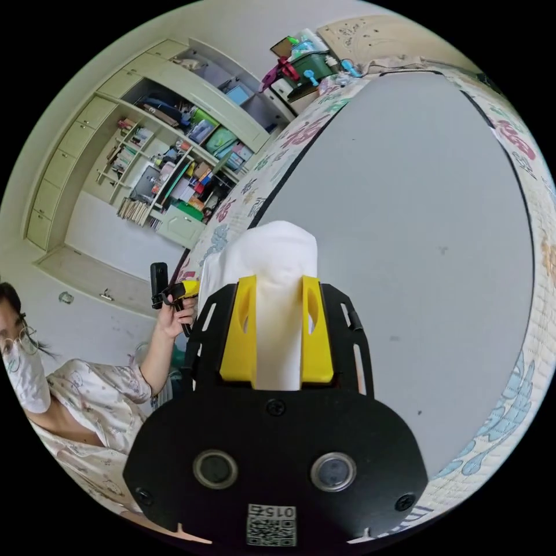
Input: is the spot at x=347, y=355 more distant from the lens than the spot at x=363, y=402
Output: yes
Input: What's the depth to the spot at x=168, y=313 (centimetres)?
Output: 34.3 cm
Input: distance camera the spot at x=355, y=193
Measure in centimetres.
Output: 25.5 cm
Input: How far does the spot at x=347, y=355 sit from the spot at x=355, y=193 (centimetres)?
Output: 29.4 cm
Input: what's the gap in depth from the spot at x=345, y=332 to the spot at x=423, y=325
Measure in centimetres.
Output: 5.8 cm
